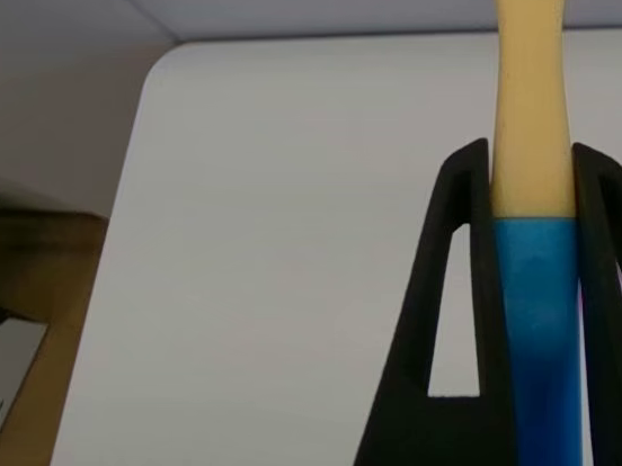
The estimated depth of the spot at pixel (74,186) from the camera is 100 cm.
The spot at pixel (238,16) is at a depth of 45 cm.
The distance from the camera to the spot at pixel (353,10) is 42 cm.
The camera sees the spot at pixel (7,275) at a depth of 151 cm.
